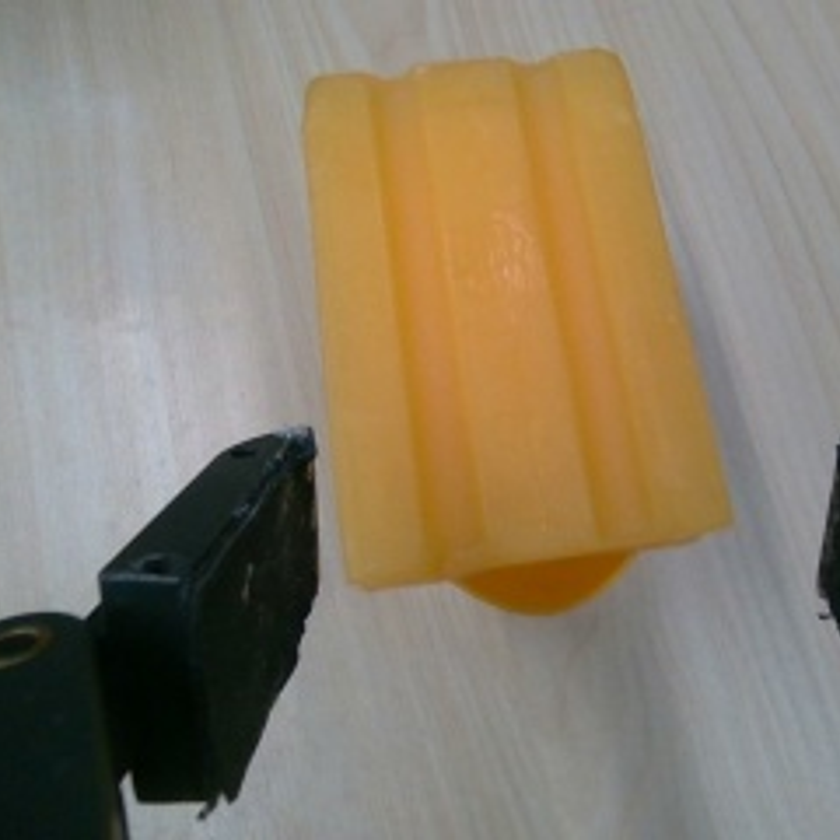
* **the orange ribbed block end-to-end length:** 11.7 centimeters
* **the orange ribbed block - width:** 6.9 centimeters
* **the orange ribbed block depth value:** 14.0 centimeters
